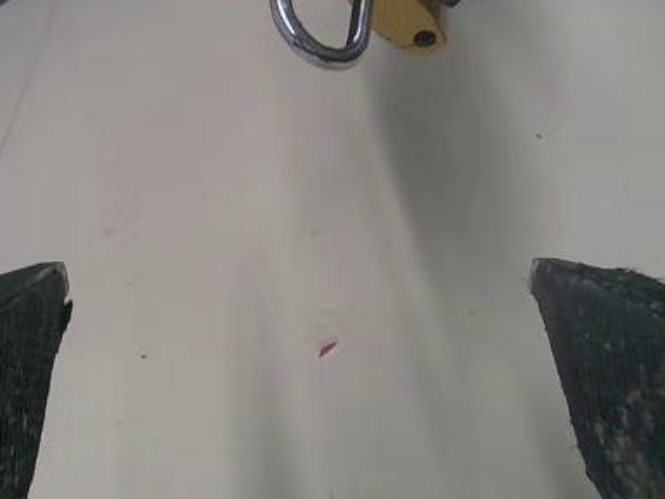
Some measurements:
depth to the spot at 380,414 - 0.20 meters.
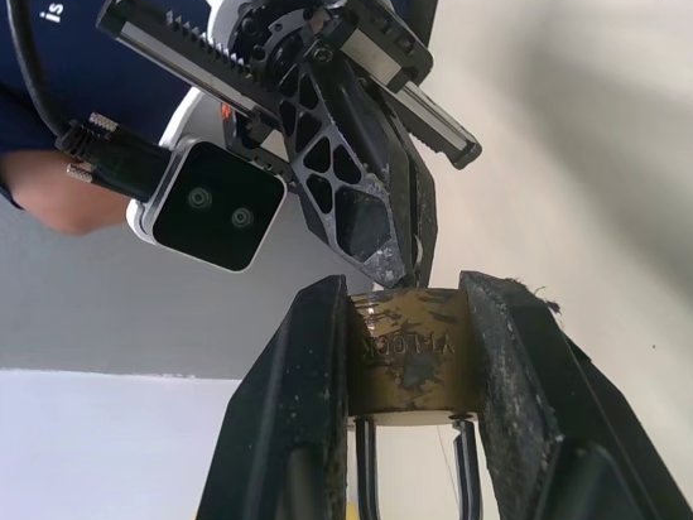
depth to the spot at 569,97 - 0.26 meters.
